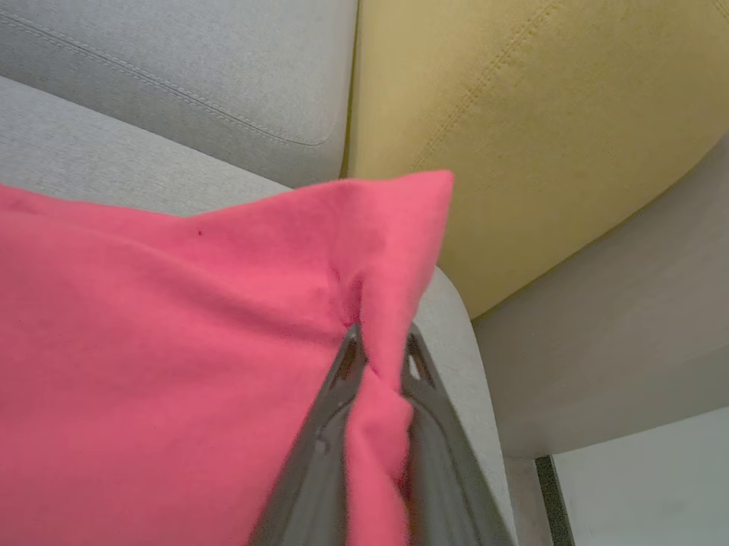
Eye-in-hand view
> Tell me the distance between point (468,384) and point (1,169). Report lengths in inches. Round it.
roughly 13 inches
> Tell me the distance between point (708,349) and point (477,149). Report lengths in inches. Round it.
roughly 13 inches
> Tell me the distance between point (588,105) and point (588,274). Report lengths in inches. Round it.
roughly 10 inches
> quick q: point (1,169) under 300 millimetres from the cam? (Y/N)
Y
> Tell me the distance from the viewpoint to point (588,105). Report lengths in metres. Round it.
I'd estimate 0.35 metres.
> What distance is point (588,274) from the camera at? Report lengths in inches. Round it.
It's 20 inches away.
